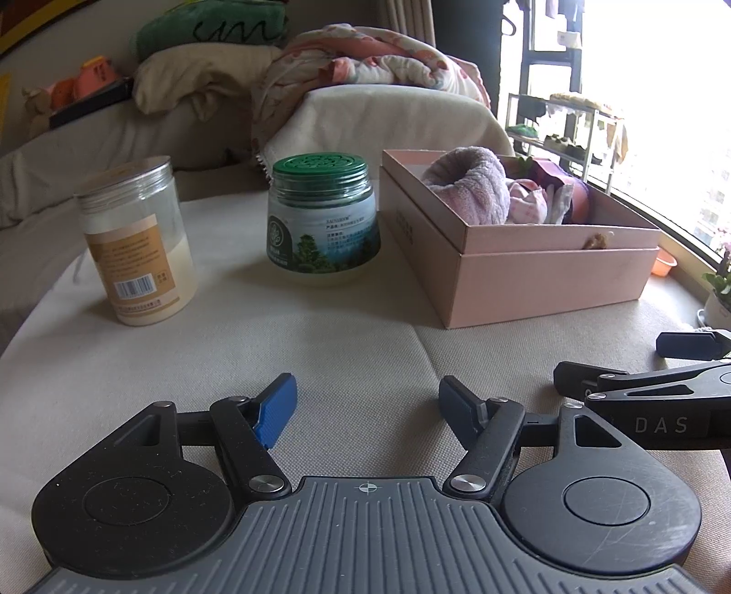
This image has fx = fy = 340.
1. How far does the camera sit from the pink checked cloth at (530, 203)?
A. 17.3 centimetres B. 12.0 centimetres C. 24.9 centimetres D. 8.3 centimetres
C
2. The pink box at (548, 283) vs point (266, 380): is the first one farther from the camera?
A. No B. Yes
B
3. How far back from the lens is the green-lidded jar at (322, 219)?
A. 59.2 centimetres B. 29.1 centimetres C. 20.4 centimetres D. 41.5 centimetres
C
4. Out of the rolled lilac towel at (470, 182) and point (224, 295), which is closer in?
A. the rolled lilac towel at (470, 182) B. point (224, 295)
A
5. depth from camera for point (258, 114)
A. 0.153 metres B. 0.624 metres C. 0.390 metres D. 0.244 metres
B
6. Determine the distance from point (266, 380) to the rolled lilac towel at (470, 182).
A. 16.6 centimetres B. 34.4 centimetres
A
